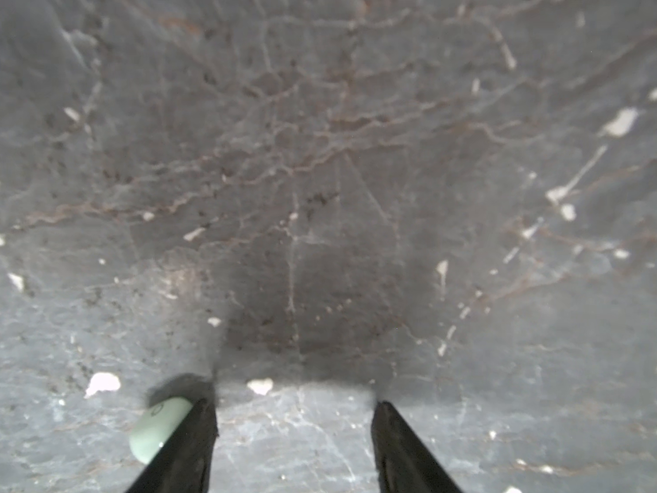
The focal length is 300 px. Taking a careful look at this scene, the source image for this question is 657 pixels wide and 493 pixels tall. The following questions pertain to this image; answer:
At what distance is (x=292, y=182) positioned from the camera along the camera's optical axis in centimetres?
7.2

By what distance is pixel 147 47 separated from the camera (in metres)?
0.058

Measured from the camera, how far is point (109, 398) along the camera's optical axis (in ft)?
0.303

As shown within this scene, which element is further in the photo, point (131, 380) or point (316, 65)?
point (131, 380)

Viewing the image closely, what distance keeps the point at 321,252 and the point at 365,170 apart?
0.074ft

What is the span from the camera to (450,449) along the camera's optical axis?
0.116 metres

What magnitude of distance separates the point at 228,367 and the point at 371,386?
4.7 cm

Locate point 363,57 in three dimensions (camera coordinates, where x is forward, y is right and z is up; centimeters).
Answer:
(6.3, 0.7, 3.7)

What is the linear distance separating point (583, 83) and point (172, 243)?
0.331ft

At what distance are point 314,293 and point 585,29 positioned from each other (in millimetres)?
80

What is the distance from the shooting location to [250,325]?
8.6 centimetres

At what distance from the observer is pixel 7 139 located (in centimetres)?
6.1

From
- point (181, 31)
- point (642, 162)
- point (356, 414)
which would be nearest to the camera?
point (181, 31)

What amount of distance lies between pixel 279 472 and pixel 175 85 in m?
0.126

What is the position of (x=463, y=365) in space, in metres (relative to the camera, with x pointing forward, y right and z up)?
(0.100, 0.042, -0.035)

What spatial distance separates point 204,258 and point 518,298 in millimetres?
89

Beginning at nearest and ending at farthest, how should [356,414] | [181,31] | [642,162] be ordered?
[181,31] < [642,162] < [356,414]

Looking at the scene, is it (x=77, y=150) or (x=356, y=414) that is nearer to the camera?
(x=77, y=150)

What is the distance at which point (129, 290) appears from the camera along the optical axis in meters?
0.078

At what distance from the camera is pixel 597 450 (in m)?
0.122

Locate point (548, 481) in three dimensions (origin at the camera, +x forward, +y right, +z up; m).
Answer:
(0.127, 0.085, -0.086)

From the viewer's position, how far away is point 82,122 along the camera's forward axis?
6.1 centimetres
